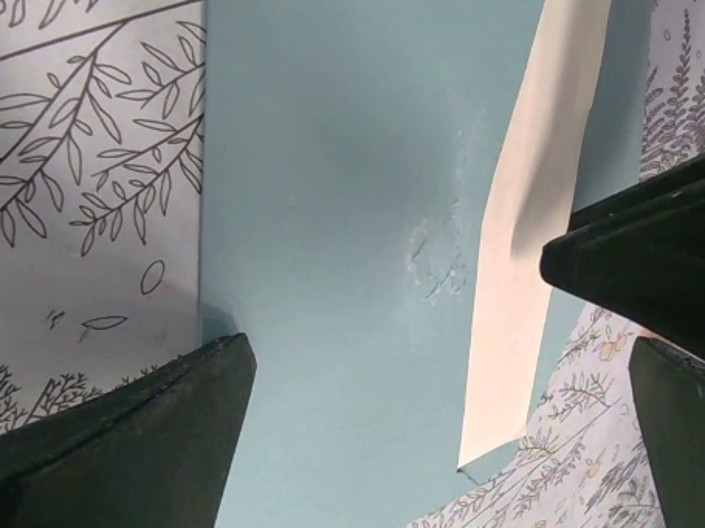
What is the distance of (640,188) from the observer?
7.68 inches

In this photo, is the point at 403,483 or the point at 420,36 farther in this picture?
the point at 403,483

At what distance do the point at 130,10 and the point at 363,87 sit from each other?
0.168 ft

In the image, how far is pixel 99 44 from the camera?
4.59 inches

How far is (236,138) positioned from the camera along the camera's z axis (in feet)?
0.449

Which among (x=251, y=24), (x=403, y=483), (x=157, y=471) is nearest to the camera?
(x=157, y=471)

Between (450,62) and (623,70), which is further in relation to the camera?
(623,70)

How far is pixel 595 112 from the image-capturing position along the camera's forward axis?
0.203m

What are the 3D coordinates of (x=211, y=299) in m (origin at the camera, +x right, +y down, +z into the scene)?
(-0.030, 0.008, 0.148)

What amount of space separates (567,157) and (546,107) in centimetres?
2.2

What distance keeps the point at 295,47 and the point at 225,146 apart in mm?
24

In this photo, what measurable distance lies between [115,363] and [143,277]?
1.9 centimetres

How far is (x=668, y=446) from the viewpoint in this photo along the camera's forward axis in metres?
0.116

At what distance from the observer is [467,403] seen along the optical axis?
22.3cm

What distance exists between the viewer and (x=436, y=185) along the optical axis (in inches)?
6.85

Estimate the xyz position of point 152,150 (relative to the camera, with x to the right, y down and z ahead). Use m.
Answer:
(-0.036, -0.021, 0.129)

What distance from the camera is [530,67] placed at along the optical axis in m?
0.178

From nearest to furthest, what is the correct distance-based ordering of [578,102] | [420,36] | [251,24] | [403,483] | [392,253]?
[251,24], [420,36], [392,253], [578,102], [403,483]

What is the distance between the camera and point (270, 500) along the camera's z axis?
18.4 centimetres

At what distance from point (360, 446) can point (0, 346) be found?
0.339ft

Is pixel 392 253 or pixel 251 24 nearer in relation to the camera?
pixel 251 24

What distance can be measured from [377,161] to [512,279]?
0.074 meters

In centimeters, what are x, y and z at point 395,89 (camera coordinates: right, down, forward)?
(1.0, -4.1, 15.5)
